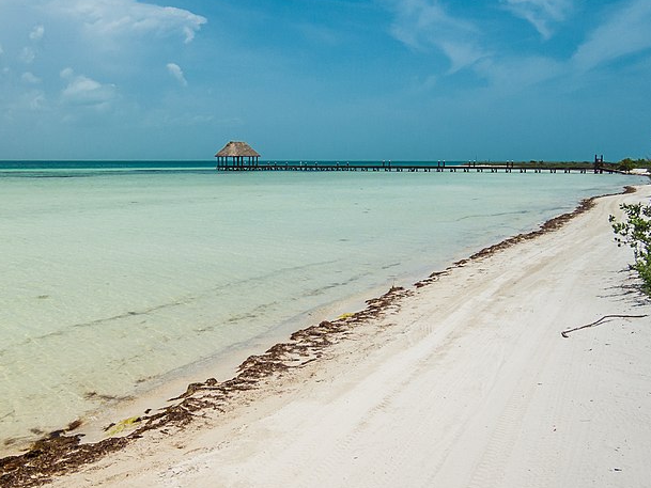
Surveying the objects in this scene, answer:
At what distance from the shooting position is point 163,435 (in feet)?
13.1

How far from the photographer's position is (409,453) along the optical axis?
3185 millimetres

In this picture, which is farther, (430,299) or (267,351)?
(430,299)

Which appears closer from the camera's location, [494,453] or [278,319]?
[494,453]

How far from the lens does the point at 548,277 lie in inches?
329

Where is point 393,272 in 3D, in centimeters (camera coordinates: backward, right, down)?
(-1041, 123, 52)

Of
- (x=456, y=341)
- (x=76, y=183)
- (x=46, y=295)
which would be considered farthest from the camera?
(x=76, y=183)

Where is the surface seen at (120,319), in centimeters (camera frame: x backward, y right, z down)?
(-744, -257, 95)

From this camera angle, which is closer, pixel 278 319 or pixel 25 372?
pixel 25 372

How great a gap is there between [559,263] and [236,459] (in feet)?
25.2

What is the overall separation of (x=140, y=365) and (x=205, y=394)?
4.39 feet

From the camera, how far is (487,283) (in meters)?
8.26

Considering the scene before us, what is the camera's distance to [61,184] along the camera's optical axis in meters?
46.6

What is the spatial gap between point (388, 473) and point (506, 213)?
20590mm

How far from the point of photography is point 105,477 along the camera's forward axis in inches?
134

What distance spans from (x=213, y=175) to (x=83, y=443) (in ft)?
241

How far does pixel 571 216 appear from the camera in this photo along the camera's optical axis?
19.1m

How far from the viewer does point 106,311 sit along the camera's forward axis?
25.8 feet

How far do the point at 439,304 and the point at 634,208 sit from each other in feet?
8.49

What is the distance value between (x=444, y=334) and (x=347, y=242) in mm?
8657

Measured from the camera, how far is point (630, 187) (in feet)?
116

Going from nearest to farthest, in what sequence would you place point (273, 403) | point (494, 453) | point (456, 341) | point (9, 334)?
point (494, 453), point (273, 403), point (456, 341), point (9, 334)

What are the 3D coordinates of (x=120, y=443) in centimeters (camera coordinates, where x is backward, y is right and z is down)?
(-395, -136, 133)
